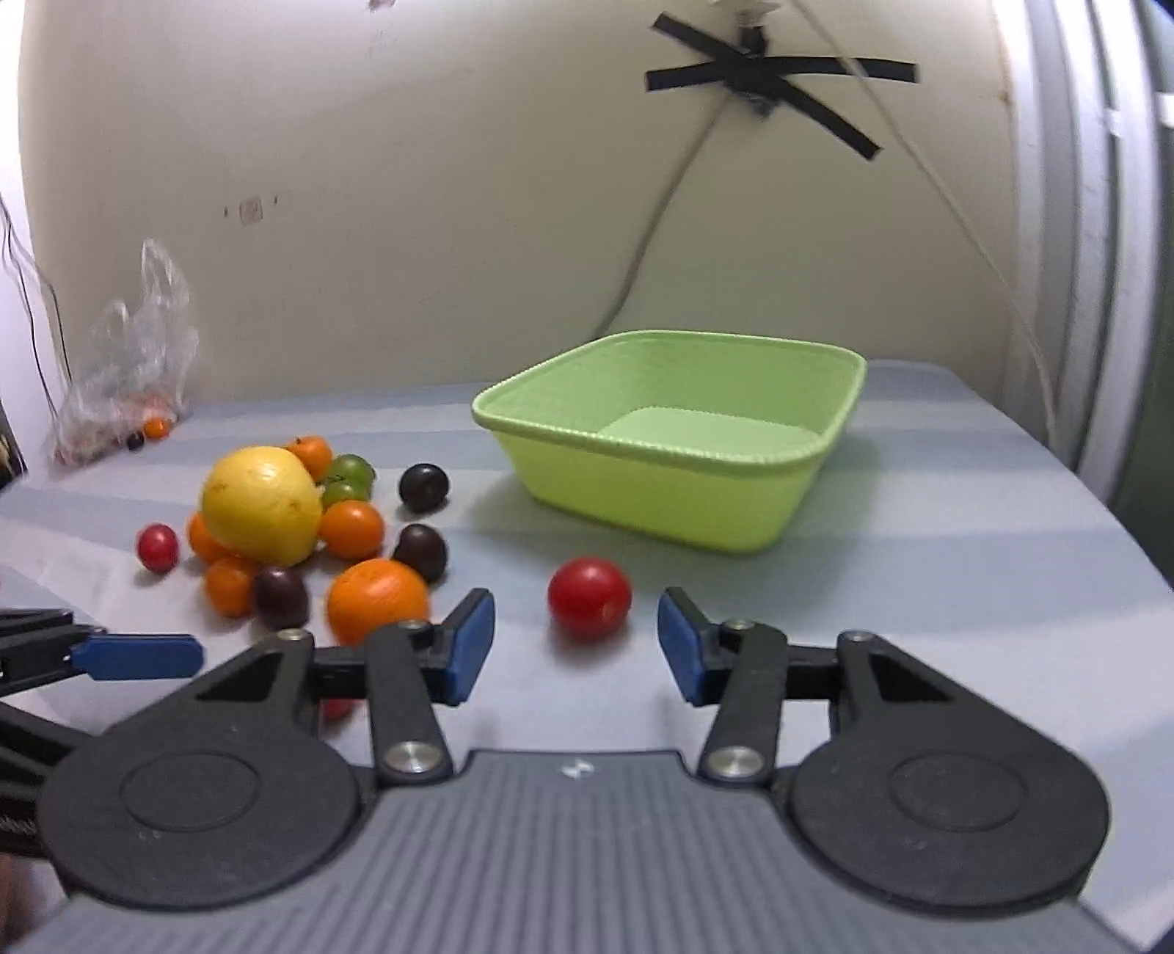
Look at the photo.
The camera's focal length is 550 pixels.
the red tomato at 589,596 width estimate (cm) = 3.0
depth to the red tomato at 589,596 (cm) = 18.2
